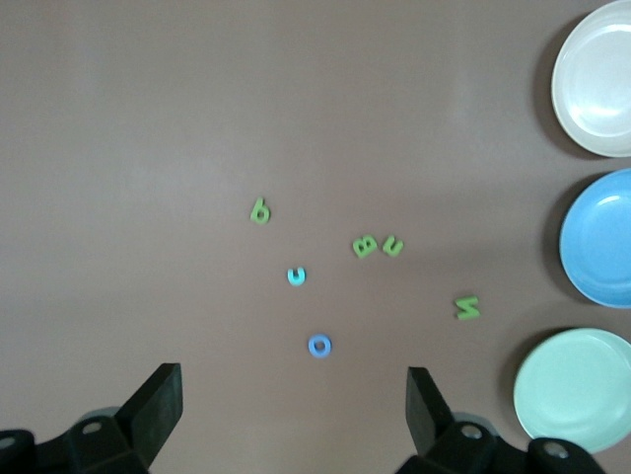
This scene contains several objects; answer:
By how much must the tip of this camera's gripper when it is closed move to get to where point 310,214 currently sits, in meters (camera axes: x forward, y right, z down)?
(0.385, -0.002, -0.100)

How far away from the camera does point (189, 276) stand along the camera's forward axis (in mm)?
559

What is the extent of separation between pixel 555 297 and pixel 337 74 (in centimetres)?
45.6

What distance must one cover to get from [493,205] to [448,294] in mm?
144

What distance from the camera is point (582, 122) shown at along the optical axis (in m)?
0.520

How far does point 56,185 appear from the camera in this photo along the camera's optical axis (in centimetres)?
54.0

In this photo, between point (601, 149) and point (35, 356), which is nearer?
point (601, 149)

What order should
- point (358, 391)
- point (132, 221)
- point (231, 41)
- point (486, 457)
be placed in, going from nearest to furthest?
point (486, 457), point (231, 41), point (132, 221), point (358, 391)

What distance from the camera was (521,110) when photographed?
529 mm

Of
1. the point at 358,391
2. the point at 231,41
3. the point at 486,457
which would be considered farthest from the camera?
the point at 358,391

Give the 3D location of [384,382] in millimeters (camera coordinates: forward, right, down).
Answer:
(584, 100, 216)

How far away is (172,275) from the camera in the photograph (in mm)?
559

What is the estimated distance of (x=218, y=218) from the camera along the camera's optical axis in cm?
54.8

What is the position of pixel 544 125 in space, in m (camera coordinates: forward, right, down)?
(0.532, 0.317, -0.162)

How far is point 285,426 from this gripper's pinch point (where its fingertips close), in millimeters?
486

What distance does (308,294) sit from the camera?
1.853 feet

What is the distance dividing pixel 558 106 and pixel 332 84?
1.000 ft

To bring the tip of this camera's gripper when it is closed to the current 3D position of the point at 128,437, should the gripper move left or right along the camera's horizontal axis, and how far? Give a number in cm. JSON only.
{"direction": "left", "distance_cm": 4.6}

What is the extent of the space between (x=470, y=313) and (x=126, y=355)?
0.522 meters

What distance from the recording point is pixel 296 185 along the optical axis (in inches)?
21.38

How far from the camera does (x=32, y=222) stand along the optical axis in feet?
1.796

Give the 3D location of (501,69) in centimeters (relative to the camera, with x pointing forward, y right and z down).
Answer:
(52.1, 25.1, -23.6)

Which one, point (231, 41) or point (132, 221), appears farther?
point (132, 221)

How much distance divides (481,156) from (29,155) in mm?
639

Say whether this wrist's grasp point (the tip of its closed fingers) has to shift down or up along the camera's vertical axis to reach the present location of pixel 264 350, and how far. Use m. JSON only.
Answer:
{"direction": "down", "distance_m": 0.102}

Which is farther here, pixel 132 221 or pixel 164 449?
pixel 164 449

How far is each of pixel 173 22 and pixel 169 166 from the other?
0.629 feet
